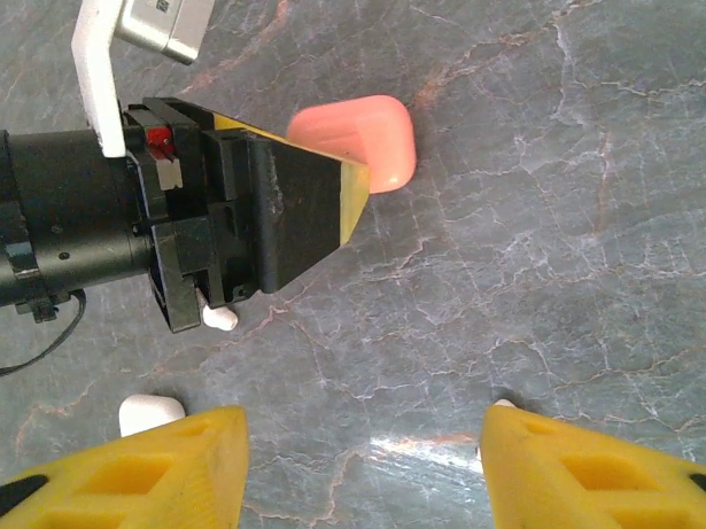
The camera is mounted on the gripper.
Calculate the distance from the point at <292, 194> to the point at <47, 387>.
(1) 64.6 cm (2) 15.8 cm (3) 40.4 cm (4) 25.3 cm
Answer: (3)
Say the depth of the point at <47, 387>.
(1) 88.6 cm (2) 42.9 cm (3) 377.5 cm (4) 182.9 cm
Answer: (2)
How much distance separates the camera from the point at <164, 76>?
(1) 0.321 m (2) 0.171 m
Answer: (1)
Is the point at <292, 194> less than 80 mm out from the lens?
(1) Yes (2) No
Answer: (2)
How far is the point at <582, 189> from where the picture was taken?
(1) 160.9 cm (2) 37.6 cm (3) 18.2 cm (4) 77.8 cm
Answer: (3)
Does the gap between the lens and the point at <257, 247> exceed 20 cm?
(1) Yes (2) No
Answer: (2)
